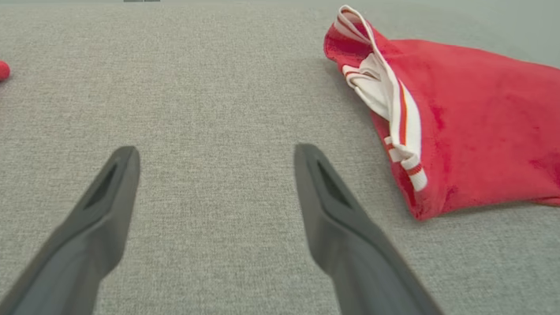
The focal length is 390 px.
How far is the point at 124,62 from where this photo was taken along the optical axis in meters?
0.297

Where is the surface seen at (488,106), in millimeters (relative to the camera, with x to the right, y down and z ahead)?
(125, -32, 262)

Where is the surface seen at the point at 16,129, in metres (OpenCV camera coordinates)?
(-0.170, -0.017, 0.224)

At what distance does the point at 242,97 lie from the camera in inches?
11.16

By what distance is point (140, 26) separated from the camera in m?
0.350

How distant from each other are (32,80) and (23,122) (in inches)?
2.09

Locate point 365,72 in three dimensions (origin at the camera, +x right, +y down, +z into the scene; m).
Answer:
(0.059, -0.060, 0.286)

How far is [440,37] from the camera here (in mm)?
424

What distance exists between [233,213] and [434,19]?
1.204 ft

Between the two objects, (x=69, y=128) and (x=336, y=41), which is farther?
(x=336, y=41)

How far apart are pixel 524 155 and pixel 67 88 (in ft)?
0.988

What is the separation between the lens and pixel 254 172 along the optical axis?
0.772 feet

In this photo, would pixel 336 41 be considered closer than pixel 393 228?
No

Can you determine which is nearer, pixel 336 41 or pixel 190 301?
pixel 190 301

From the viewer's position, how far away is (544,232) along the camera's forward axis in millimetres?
246

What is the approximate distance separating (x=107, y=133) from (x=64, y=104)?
0.155ft

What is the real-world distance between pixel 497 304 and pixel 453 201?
0.170 feet

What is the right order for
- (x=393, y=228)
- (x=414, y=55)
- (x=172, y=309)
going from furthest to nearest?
(x=414, y=55)
(x=393, y=228)
(x=172, y=309)

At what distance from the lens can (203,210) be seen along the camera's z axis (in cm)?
21.1

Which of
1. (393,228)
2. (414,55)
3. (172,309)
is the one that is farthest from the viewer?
(414,55)

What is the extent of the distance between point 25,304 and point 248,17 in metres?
0.367

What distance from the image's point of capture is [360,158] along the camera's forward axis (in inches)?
10.20

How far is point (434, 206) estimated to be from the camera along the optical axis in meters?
0.221
